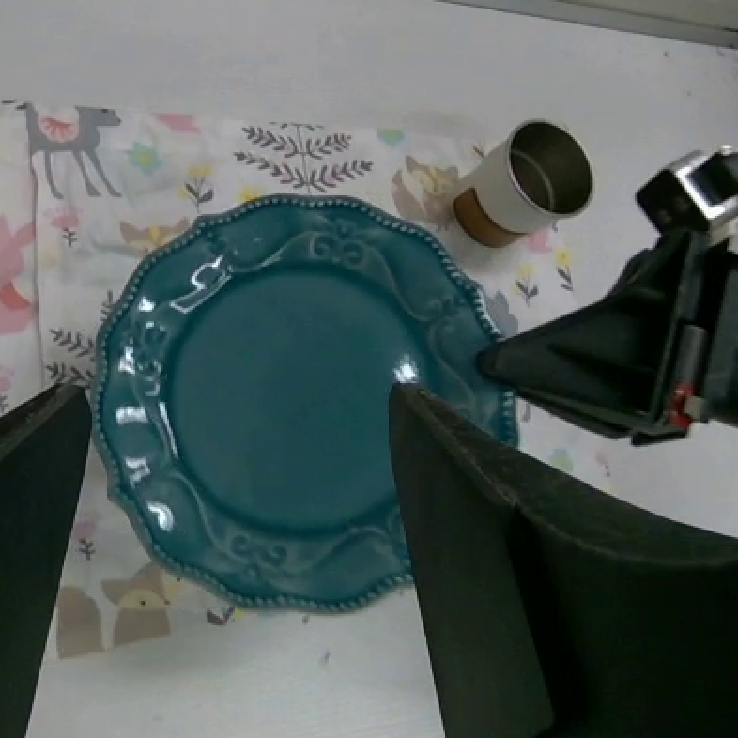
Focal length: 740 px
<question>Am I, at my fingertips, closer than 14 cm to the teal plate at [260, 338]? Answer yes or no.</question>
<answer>no</answer>
